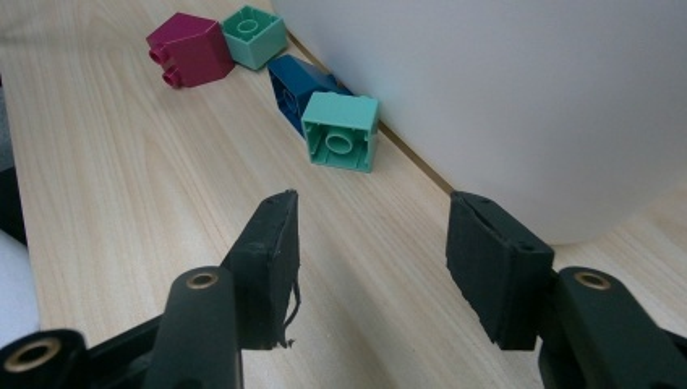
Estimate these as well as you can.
> Could you tell me whether the mint-green square brick at column 339, row 119 would fit into a gap 2 centimeters wide? Answer yes or no.
No
> Could you figure out which of the magenta brick at column 190, row 51 and the mint-green square brick at column 339, row 119 is farther away?
Looks like the magenta brick.
